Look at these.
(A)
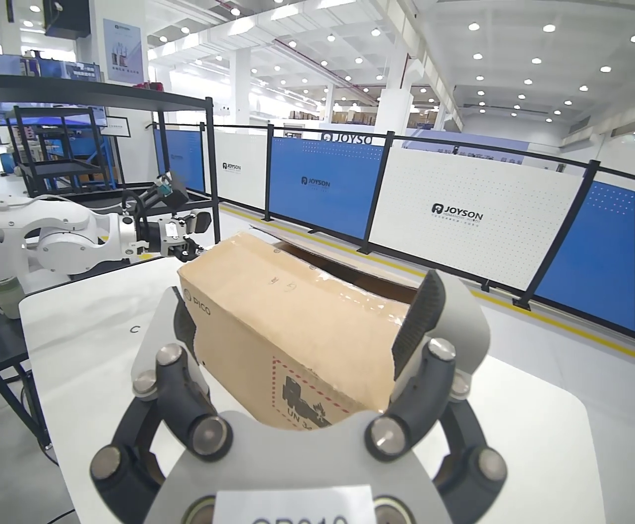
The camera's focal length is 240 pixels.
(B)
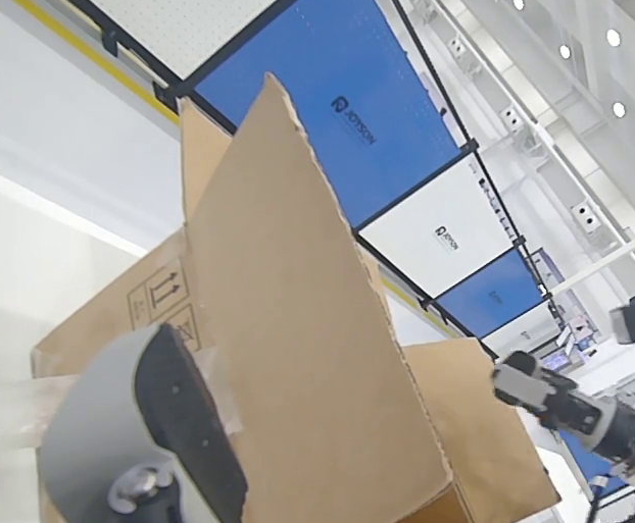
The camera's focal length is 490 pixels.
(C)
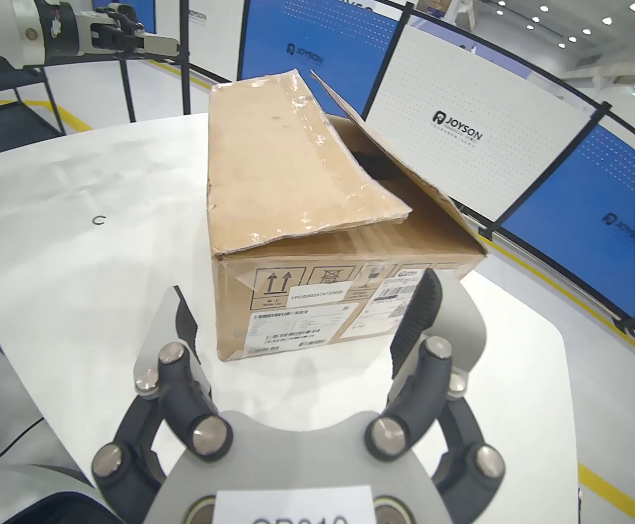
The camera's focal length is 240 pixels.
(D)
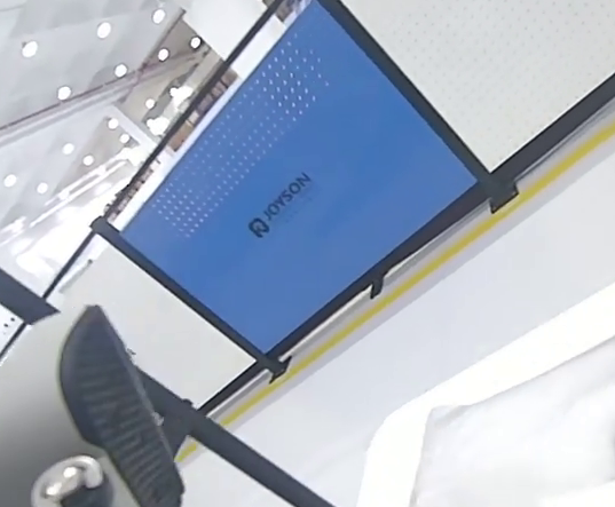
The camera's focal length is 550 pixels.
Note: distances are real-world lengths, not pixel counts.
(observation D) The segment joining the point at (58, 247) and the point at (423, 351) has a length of 409 cm.
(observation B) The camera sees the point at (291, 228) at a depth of 25 cm.
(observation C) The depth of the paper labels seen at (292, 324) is 23 cm.
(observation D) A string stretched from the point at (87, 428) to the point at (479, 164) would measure 227 cm.
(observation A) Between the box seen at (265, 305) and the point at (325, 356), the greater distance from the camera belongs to the box seen at (265, 305).
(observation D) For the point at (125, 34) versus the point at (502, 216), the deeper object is the point at (125, 34).
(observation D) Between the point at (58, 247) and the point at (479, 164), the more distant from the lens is the point at (58, 247).
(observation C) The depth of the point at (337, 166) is 19 cm.
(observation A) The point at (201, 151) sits 350 cm from the camera.
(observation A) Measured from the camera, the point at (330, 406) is 21 cm away.
